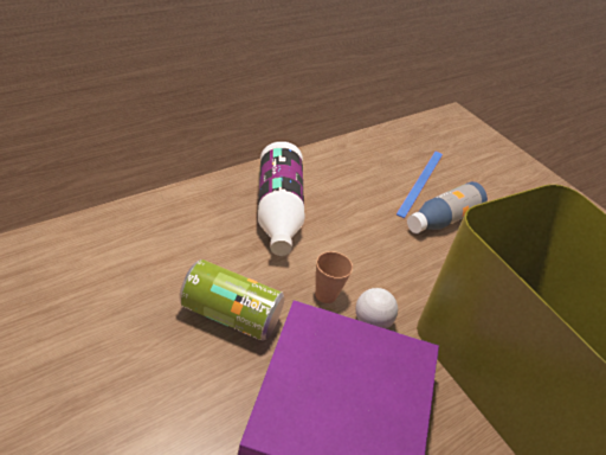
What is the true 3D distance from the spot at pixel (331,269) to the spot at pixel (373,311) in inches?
3.8

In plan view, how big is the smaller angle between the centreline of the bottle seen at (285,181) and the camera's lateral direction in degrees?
89

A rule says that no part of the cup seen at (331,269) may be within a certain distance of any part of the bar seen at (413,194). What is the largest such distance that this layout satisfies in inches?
8.4

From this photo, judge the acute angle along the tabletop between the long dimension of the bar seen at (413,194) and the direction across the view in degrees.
64

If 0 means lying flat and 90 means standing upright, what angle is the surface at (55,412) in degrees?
0

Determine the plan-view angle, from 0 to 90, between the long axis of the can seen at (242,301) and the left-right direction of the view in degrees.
21

